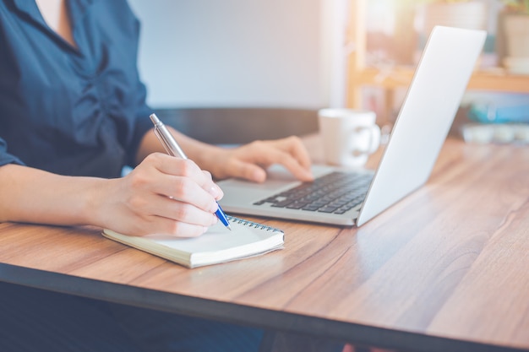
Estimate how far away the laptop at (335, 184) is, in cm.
89.5
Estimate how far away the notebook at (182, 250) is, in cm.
68.8
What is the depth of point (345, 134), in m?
1.261
